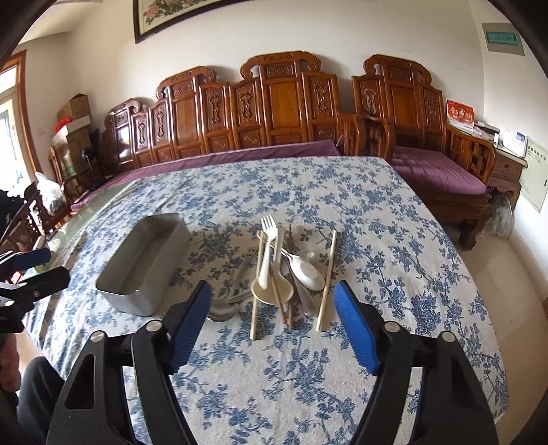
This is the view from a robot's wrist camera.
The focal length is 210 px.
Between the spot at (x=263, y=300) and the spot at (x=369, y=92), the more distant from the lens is the spot at (x=369, y=92).
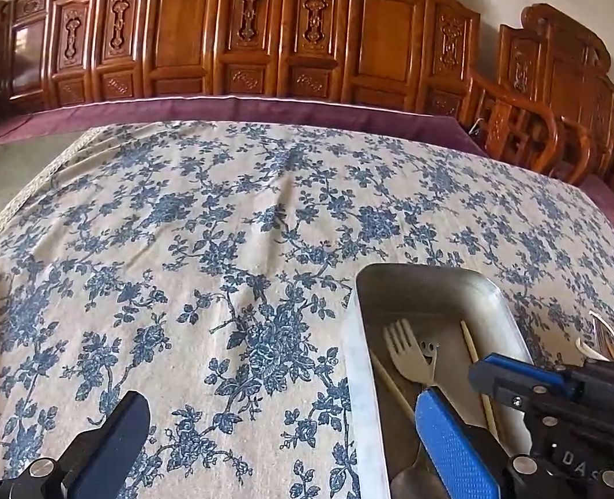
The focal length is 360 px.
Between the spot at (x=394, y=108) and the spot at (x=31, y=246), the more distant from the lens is the spot at (x=394, y=108).
